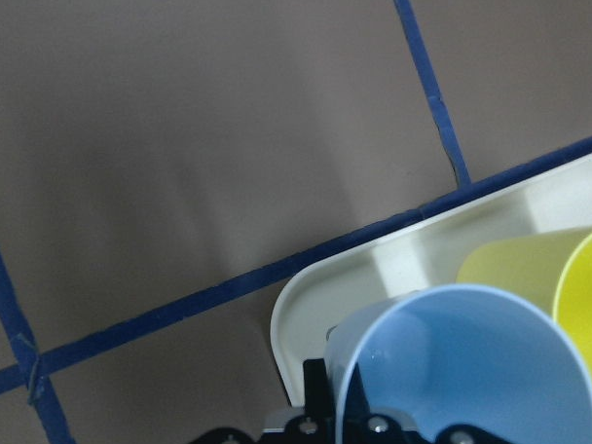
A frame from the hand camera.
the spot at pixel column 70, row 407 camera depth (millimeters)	210
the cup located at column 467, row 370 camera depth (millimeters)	186
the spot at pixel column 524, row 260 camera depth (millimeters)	205
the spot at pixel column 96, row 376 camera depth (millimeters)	214
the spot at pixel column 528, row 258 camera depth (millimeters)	204
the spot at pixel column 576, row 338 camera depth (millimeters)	221
